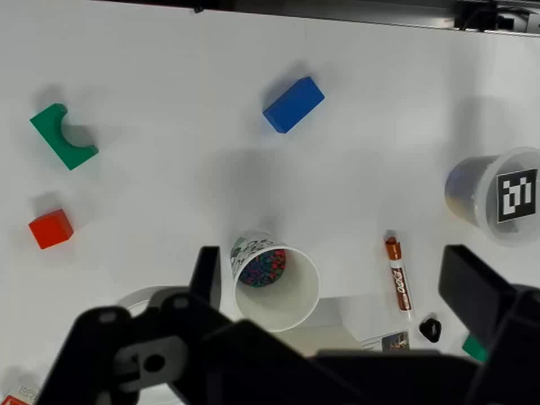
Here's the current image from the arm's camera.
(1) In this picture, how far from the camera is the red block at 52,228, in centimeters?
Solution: I'd say 43.3 cm.
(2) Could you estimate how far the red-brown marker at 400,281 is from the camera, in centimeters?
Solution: Somewhere near 54.4 cm.
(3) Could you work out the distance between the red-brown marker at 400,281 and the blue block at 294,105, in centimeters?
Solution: I'd say 27.6 cm.
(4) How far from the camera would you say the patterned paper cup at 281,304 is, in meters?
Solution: Approximately 0.447 m.
